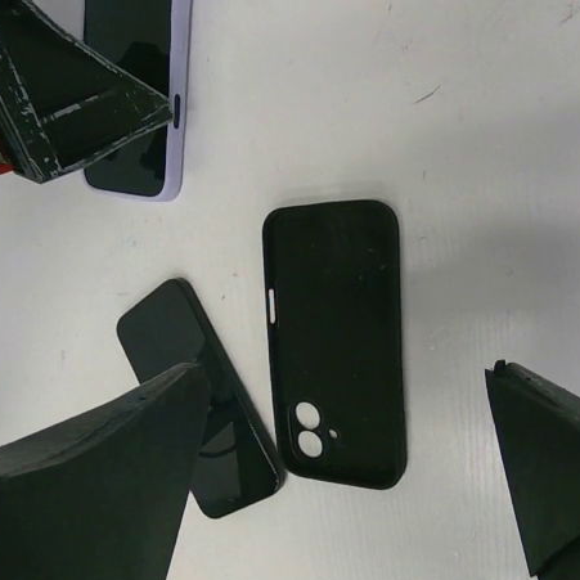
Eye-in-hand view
What's the approach distance from the fingertips to the black case located at (332, 253)?
Counting only the direction the gripper points, the black case located at (332, 253) is ahead of the jaw tips by 0.108 m.
What's the approach distance from the fingertips to the black phone located at (166, 331)?
Counting only the direction the gripper points, the black phone located at (166, 331) is ahead of the jaw tips by 0.110 m.
From the wrist camera, does the black phone located at (166, 331) show up left or right of the gripper?
To line up with the black phone located at (166, 331), the gripper must shift left.
